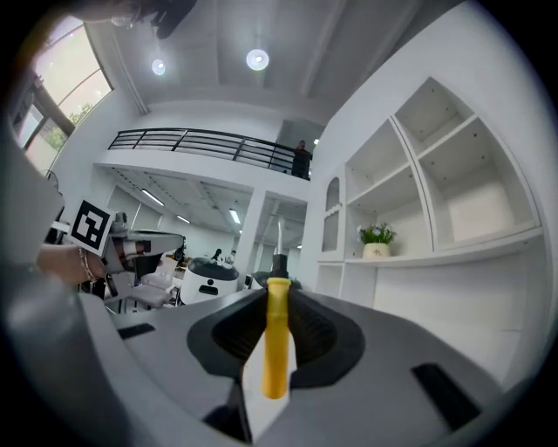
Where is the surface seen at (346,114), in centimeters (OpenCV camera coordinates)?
(90.7, -151.5, 139.0)

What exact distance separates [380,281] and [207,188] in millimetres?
3501

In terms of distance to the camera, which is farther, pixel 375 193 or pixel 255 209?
pixel 255 209

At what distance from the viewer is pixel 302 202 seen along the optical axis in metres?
2.400

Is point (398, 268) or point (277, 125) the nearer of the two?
point (398, 268)

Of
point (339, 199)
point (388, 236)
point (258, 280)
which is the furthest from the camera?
point (258, 280)

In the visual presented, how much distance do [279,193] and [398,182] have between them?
1936mm

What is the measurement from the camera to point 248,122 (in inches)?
121.12

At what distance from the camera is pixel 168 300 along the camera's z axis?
126.3 centimetres

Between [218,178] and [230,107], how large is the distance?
2.751m

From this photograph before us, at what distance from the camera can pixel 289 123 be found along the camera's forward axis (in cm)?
331.9

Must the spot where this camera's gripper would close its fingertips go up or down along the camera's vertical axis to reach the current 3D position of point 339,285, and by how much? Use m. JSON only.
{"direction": "down", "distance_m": 0.374}

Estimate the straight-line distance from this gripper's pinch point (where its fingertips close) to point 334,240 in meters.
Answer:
0.697

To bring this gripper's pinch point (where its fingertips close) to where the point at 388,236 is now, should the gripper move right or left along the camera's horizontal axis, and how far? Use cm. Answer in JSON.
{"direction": "right", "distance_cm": 47.8}

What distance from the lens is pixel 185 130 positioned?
241.2 centimetres

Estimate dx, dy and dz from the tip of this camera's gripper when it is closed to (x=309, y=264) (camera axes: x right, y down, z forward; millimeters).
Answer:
(370, 442, 1474)

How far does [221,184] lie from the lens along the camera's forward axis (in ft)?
7.481

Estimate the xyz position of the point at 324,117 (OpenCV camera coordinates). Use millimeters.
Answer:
(1347, -3287, 3269)

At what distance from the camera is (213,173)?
6.895 ft

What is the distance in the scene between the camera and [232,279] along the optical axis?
1148 mm

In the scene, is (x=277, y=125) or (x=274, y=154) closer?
(x=274, y=154)

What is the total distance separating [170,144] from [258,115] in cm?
252.0

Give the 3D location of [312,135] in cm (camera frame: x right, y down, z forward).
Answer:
(97.9, -274.2, 355.6)

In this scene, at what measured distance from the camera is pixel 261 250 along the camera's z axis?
21.562 feet

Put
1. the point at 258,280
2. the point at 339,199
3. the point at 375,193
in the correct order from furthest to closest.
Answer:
the point at 258,280 → the point at 339,199 → the point at 375,193

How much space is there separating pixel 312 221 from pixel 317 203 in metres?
0.261

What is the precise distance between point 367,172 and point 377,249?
0.591 m
